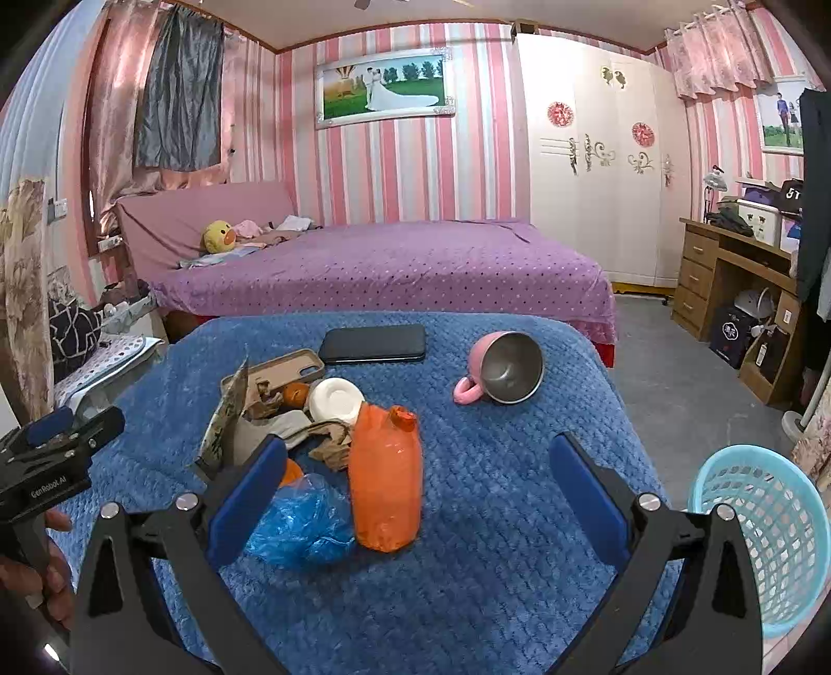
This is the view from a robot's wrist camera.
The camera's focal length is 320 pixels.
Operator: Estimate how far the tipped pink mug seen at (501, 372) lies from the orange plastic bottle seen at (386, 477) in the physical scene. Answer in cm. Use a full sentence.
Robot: As the crow flies, the orange plastic bottle seen at (386, 477) to the tipped pink mug seen at (501, 372) is 18.7 cm.
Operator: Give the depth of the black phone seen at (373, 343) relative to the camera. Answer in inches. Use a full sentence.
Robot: From the lens, the black phone seen at (373, 343) is about 18.0 in away.
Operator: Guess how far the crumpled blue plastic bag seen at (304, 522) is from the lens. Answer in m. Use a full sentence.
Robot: The crumpled blue plastic bag seen at (304, 522) sits 0.166 m from the camera.
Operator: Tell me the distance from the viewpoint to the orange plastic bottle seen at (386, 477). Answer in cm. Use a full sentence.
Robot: The estimated depth of the orange plastic bottle seen at (386, 477) from the camera is 23.8 cm.
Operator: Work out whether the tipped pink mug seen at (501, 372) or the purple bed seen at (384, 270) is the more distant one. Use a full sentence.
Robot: Measured from the camera, the farther of the tipped pink mug seen at (501, 372) and the purple bed seen at (384, 270) is the purple bed.
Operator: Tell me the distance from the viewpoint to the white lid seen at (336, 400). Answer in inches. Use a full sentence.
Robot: The white lid seen at (336, 400) appears at a camera distance of 12.5 in.
